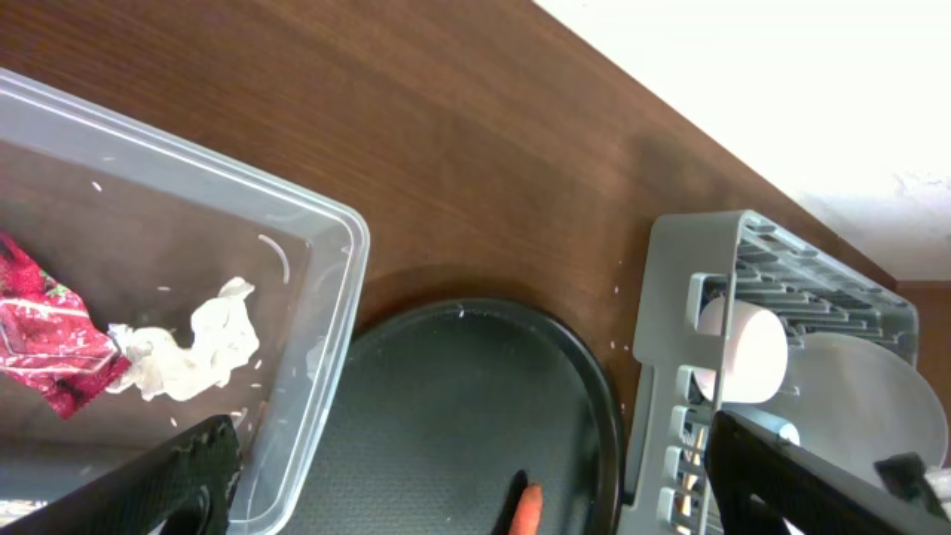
To set a sponge in the same half of the image as the white tissue at pixel (173, 370), should the robot put it in the right or left half?
=> left
Would a small leftward shift of the gripper, as seen by the wrist camera, take it toward or away from the red wrapper at pixel (61, 357)?
=> toward
